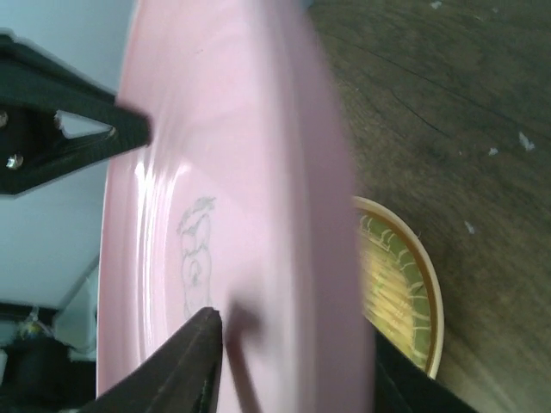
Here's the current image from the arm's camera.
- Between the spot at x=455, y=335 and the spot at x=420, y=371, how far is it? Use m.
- around 0.195 m
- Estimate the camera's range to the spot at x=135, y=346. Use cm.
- around 18.4 cm
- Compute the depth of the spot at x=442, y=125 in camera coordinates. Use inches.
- around 11.0 in
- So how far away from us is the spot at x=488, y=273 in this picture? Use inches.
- around 8.7 in
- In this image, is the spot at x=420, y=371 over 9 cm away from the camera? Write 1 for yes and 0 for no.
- 0
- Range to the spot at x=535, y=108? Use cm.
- around 23.6 cm
